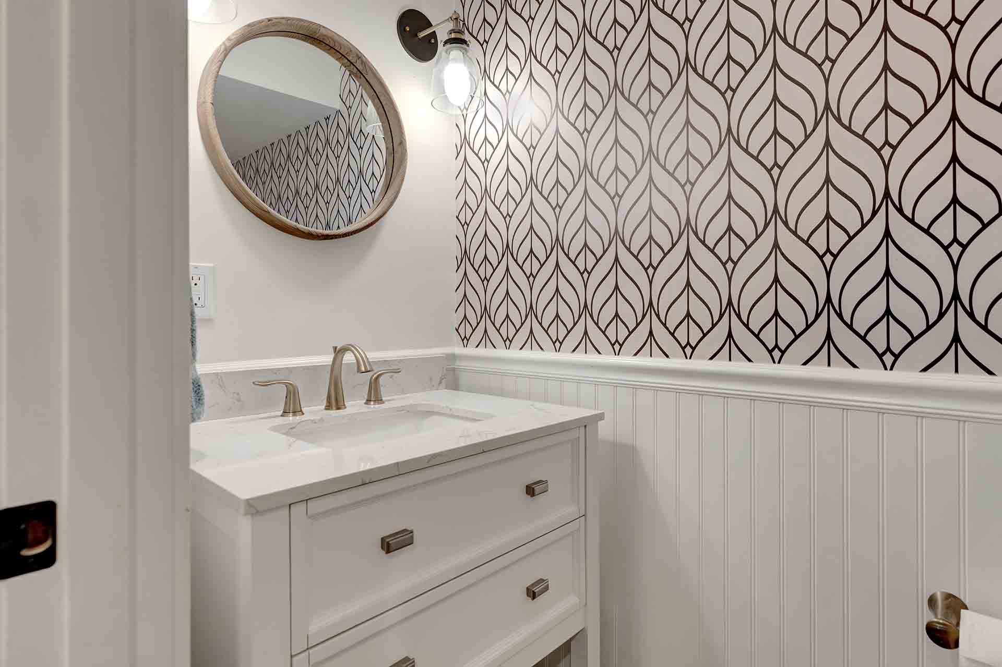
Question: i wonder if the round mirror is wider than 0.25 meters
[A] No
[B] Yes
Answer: B

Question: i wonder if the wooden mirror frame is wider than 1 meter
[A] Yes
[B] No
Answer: B

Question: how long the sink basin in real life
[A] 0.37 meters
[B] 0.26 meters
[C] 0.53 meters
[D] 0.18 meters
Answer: C

